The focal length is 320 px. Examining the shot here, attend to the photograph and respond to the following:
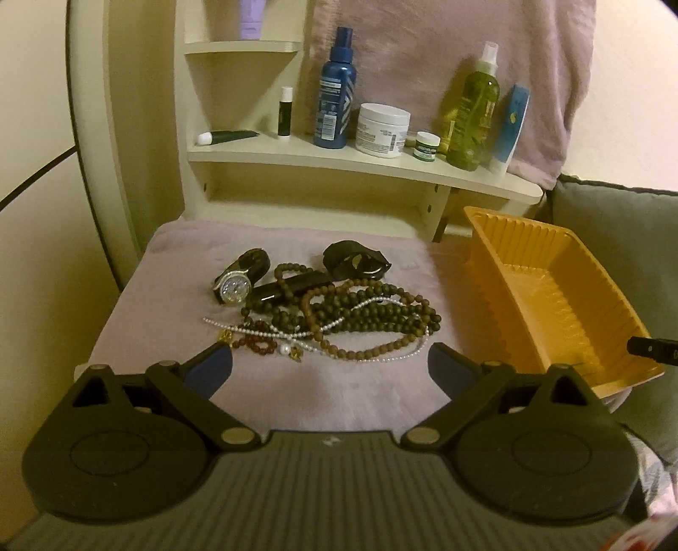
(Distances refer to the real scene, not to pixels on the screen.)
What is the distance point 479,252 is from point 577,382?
0.29 metres

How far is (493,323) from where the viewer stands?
29.6 centimetres

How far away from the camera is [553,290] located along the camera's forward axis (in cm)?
35.6

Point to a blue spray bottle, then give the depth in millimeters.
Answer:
(335,102), 317 millimeters

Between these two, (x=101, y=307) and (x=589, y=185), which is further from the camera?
(x=101, y=307)

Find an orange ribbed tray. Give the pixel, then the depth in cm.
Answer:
[521, 271], 37.8 cm

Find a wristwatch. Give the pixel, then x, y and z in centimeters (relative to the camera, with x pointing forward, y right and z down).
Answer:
(234, 289), at (27.1, -8.6, 1.8)

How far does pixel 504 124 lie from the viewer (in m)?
0.35

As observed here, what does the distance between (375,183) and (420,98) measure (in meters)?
0.14

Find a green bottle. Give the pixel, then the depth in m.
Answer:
(475, 115), 0.325 m

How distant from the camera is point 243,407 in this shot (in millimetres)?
204

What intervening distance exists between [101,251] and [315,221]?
372 mm

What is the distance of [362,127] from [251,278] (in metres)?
0.21

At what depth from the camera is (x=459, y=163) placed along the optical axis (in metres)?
0.37

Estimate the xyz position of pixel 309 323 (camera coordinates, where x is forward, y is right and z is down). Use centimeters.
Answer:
(24.6, -1.8, 4.3)

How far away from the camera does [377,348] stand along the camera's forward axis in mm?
256

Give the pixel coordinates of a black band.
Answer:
(356,263)

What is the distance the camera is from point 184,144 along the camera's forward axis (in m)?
0.31

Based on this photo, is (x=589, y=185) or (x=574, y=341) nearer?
(x=574, y=341)

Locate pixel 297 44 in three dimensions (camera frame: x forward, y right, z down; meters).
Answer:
(0.309, -0.041, -0.268)

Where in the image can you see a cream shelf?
(365, 163)

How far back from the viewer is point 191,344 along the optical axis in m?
0.24

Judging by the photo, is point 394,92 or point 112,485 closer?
point 112,485
